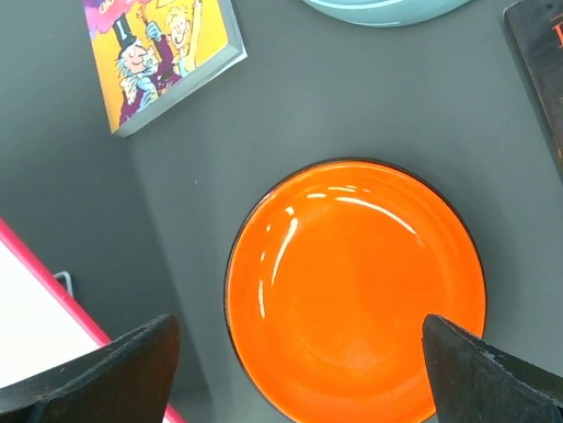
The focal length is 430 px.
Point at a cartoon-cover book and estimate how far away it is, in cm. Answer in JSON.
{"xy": [169, 54], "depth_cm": 30.8}
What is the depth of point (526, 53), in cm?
20.6
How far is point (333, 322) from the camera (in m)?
0.254
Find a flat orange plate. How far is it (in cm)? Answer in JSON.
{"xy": [355, 300], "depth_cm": 24.8}
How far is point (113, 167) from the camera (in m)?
0.356
